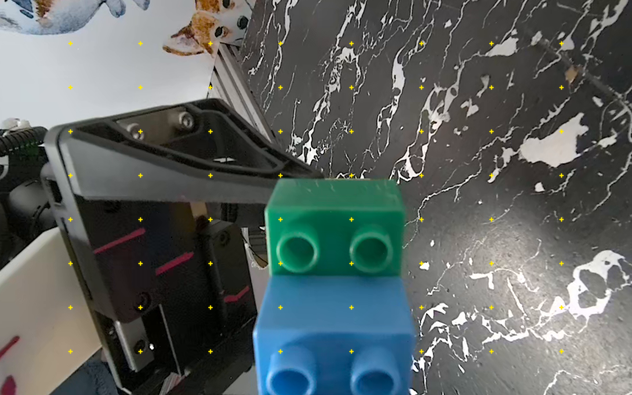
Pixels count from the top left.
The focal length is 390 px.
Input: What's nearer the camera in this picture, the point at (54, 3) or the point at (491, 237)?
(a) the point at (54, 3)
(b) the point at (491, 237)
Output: (b)
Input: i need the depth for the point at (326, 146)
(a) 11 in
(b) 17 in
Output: (b)
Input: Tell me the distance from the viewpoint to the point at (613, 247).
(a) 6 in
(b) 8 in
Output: (b)
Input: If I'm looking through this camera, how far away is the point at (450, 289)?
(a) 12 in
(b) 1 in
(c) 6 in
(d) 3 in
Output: (a)
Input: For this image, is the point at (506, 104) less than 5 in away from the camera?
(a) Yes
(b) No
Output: (b)
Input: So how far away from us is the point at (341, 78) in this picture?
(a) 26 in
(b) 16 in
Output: (b)
